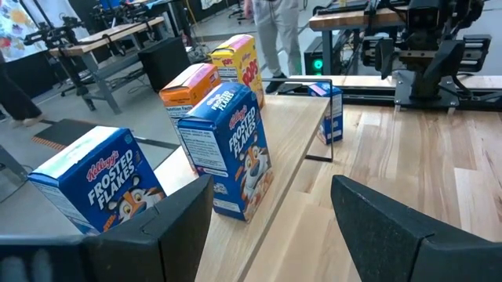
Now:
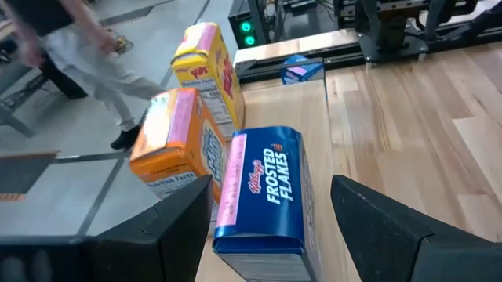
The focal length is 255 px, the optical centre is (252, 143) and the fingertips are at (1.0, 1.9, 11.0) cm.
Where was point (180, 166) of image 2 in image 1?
[185, 100]
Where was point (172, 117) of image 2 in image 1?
[193, 74]
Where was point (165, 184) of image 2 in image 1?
[175, 110]
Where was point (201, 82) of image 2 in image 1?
[227, 70]
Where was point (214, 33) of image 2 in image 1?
[247, 41]
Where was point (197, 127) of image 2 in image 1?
[206, 85]
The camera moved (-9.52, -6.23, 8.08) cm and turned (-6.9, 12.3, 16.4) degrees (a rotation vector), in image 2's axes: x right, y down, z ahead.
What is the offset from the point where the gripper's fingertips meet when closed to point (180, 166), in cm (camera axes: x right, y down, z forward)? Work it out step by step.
Same point in image 1: (185, 100)
Lens distortion: small
With the camera's turn undone = (185, 100) rotated by (6.9, -12.3, -16.4) degrees = (104, 94)
Disparity in x = 104 - 180 = -76 px
Pixels from centre = 104 - 252 = -148 px
Depth = (focal length * move right - pixels from centre * move ahead) / disparity = (255 * (-9.52) - (-148) * 8.08) / (-76) = (-2427.6 - (-1195.84)) / (-76) = -1231.76 / (-76) = 16.2 cm
Right of the camera = (x - centre x) * depth / focal length = (180 - 252) * 16.2 / 255 = -4.6 cm
Down from the camera = (y - centre y) * depth / focal length = (166 - 143) * 16.2 / 255 = 1.5 cm
Offset = (right, down, depth) - fingertips = (-4.6, 1.5, 16.2) - (1.0, 1.9, 11.0) = (-5.6, -0.4, 5.2) cm
Between the fingers? no
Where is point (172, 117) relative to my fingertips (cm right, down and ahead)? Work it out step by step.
Same point in image 1: (193, 74)
Lens distortion: small
With the camera's turn undone = (193, 74) rotated by (6.9, -12.3, -16.4) degrees = (104, 63)
Disparity in x = 104 - 172 = -68 px
Pixels from centre = 104 - 252 = -148 px
Depth = (focal length * move right - pixels from centre * move ahead) / disparity = (255 * (-9.52) - (-148) * 8.08) / (-68) = (-2427.6 - (-1195.84)) / (-68) = -1231.76 / (-68) = 18.1 cm
Right of the camera = (x - centre x) * depth / focal length = (172 - 252) * 18.1 / 255 = -5.7 cm
Down from the camera = (y - centre y) * depth / focal length = (117 - 143) * 18.1 / 255 = -1.8 cm
Offset = (right, down, depth) - fingertips = (-5.7, -1.8, 18.1) - (1.0, 1.9, 11.0) = (-6.7, -3.7, 7.1) cm
Between the fingers? no
